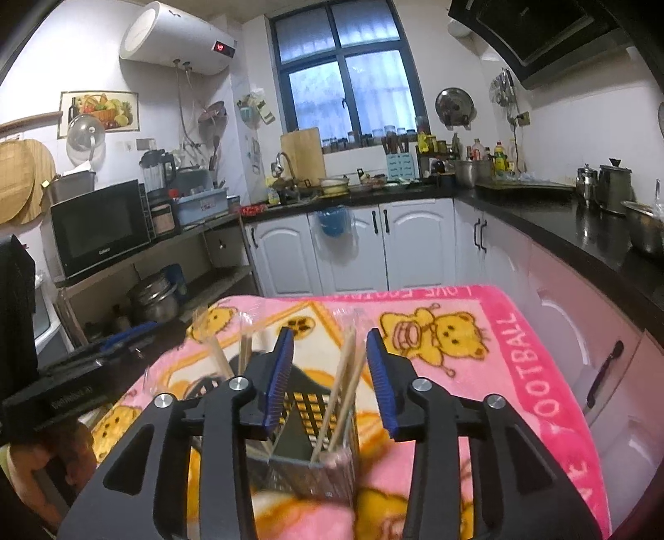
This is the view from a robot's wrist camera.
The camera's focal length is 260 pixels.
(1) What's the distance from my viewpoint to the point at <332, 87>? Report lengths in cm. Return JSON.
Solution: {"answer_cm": 168.0}
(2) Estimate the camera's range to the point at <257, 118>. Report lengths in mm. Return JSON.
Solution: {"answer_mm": 1748}
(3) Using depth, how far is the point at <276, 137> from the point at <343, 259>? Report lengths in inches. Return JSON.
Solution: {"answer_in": 46.5}
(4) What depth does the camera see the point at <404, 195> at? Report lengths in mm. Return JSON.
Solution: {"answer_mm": 1255}
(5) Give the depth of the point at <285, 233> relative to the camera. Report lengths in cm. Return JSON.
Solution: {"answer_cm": 149.3}
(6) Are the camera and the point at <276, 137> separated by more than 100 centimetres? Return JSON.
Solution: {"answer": true}
